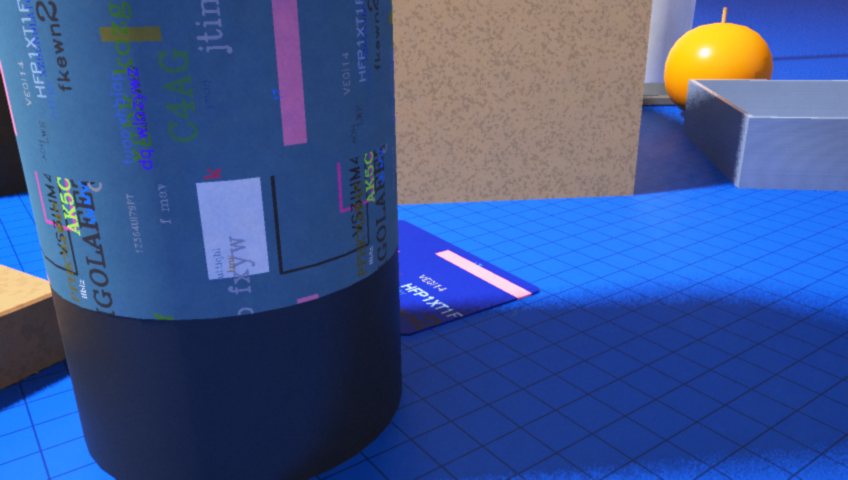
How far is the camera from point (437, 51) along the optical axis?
11.47 inches

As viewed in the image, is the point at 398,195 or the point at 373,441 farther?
the point at 398,195

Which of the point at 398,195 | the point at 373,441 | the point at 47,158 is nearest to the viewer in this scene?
the point at 47,158

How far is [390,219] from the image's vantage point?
0.148m

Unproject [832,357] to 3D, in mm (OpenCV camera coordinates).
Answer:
(109, 31, 186)

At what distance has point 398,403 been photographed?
0.166 meters

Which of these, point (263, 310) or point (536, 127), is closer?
point (263, 310)

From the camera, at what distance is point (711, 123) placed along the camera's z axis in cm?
38.1

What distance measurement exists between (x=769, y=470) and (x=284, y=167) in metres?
0.116

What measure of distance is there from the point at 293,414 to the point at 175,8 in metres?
0.077

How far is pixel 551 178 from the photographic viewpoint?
12.44 inches

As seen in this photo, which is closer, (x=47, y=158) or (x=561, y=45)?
(x=47, y=158)

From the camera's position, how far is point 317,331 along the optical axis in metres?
0.134

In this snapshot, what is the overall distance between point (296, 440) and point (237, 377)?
0.77 inches

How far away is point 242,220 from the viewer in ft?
0.392

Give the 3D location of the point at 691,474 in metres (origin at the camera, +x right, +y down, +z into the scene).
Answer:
(0.055, 0.048, 0.143)

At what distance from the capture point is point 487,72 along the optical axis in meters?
0.296

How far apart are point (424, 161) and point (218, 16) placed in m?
0.203

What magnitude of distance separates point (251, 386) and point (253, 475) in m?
0.020

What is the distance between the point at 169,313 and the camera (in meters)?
0.123

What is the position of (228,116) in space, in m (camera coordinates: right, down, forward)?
(-0.032, -0.020, 0.113)

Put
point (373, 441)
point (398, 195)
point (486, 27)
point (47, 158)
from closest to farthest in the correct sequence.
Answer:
point (47, 158) → point (373, 441) → point (486, 27) → point (398, 195)

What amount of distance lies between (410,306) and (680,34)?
20.81 inches
